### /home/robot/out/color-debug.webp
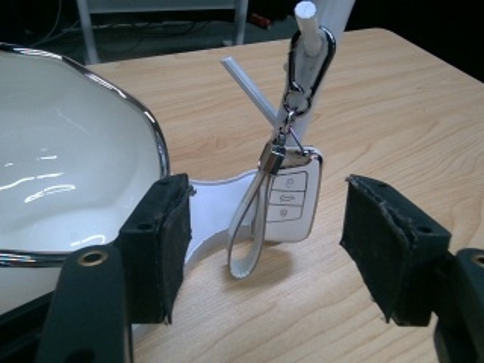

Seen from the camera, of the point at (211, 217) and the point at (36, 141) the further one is the point at (211, 217).
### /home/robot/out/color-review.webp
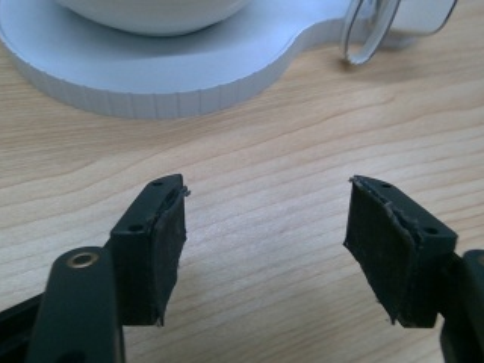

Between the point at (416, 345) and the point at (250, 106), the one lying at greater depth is the point at (250, 106).
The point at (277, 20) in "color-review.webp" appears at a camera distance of 187 mm.
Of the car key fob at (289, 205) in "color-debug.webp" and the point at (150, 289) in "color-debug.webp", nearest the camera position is the point at (150, 289) in "color-debug.webp".
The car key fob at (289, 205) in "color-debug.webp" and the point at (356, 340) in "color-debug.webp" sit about 93 mm from each other.
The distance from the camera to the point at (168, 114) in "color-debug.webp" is 331 mm.
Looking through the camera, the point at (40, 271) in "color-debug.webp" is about 125 mm away.
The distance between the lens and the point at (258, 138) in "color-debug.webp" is 325 mm.
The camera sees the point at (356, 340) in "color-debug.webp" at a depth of 203 mm.
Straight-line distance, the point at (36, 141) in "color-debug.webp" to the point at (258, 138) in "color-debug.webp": 192 mm.
